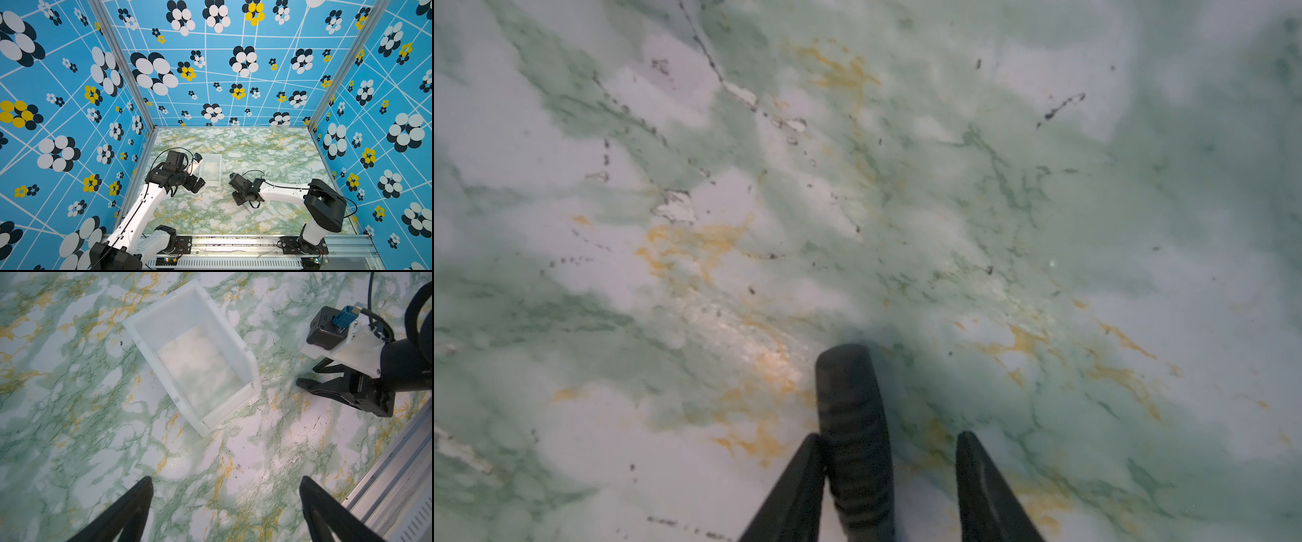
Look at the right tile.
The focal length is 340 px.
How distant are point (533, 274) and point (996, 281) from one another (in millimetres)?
138

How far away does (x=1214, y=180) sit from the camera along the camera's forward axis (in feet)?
0.302

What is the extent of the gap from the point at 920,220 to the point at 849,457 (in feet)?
0.205

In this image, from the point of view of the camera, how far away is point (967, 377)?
4.06 inches

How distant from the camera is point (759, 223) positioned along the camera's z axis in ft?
0.331

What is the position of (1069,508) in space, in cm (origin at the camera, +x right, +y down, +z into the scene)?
(6.3, 6.9, 10.7)

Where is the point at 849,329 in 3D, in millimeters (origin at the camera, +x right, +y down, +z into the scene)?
(-5, 16, 103)

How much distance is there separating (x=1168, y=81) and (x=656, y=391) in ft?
0.563

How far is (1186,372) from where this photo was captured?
9.9cm

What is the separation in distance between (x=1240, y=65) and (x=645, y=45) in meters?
0.167

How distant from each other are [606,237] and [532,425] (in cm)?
6.1

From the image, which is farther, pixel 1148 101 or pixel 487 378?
pixel 487 378

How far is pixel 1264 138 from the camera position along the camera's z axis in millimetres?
90

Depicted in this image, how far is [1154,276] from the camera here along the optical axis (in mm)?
96

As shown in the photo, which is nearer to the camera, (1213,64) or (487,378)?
(1213,64)

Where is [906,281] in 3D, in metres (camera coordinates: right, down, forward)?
(0.012, 0.002, 0.101)

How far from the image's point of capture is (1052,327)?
0.100m

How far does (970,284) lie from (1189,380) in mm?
71

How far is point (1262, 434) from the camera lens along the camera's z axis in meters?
0.100

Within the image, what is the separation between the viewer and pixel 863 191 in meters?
0.098
